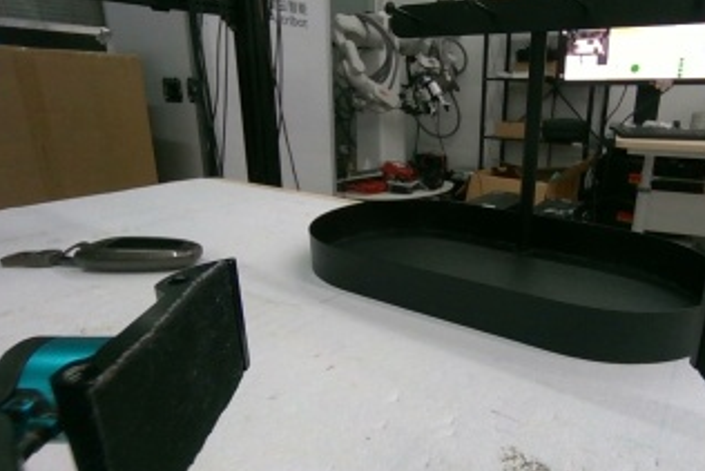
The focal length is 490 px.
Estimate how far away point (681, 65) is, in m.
1.523
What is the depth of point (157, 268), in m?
0.368
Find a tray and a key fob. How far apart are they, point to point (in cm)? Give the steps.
Tray: pixel (503, 304), depth ≈ 26.4 cm
Key fob: pixel (128, 253), depth ≈ 36.1 cm
Difference across the image ≈ 26.5 cm
Depth difference = 36.1 - 26.4 = 9.7 cm
Straight-line distance = √(difference across the image² + depth difference²) = √(26.5² + 9.7²) = 28.2 cm
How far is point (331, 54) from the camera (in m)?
2.585
